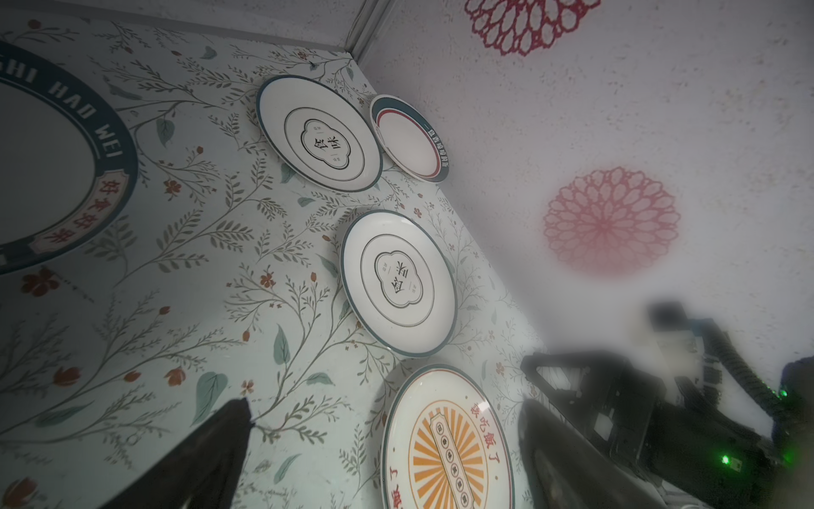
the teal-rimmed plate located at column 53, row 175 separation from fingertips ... 28.1 centimeters.
